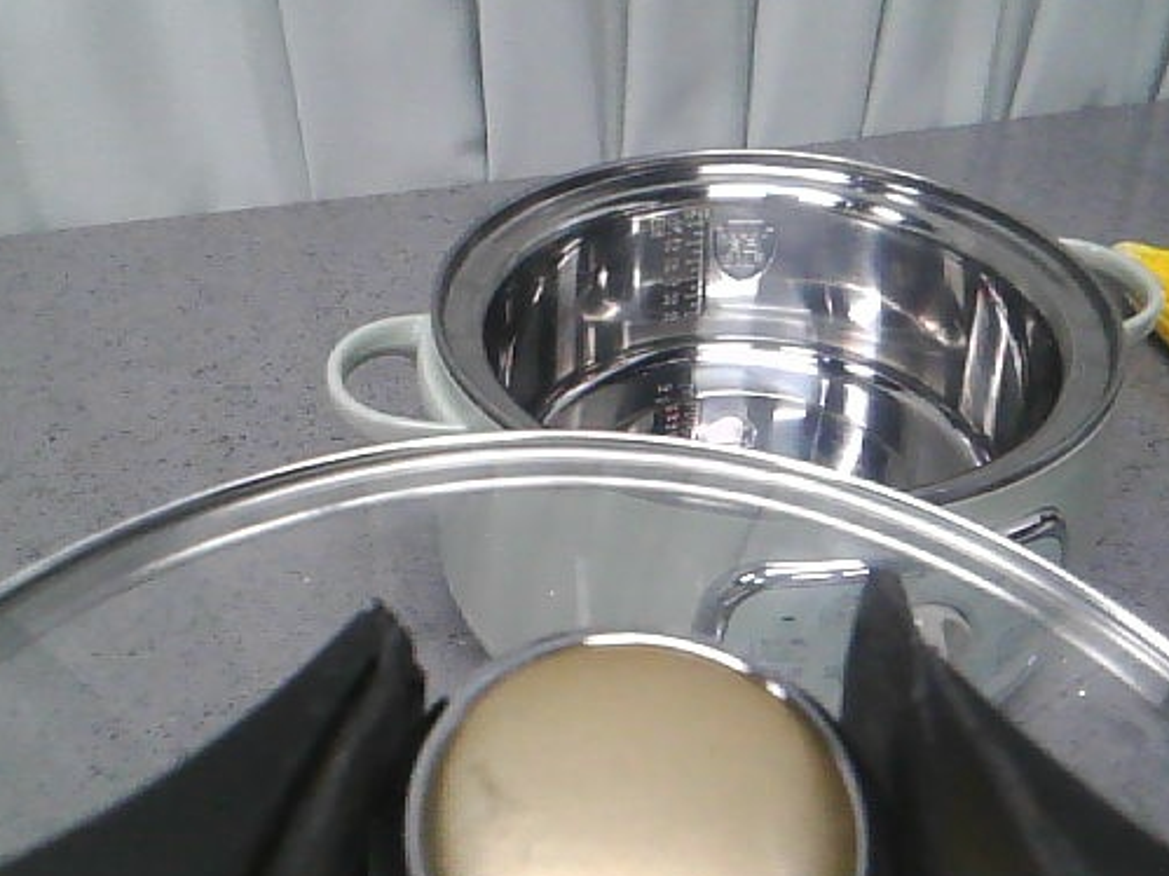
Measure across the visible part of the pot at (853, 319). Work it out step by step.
Real size ≈ 22.6 cm
Edge pixels: (446, 270), (1115, 388)
Size in pixels = √((1115 - 446)² + (388 - 270)²) = 679 px
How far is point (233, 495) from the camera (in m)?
0.179
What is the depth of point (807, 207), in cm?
48.7
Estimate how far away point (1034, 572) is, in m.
0.176
